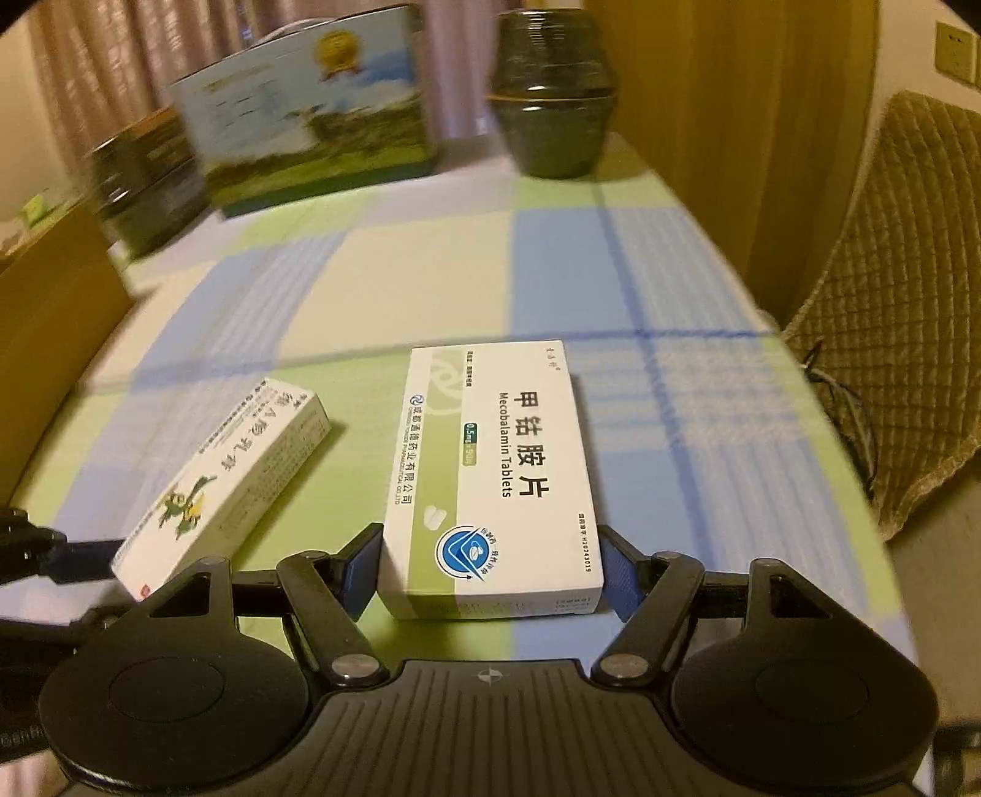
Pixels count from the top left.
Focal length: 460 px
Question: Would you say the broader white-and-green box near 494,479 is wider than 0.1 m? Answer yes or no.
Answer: no

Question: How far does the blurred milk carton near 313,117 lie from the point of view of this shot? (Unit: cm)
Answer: ~37.4 cm

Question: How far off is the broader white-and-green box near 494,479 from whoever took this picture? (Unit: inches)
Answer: ~5.6 in

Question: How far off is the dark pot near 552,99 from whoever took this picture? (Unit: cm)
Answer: ~32.6 cm

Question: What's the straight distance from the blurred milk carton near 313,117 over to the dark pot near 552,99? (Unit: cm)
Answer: ~24.7 cm

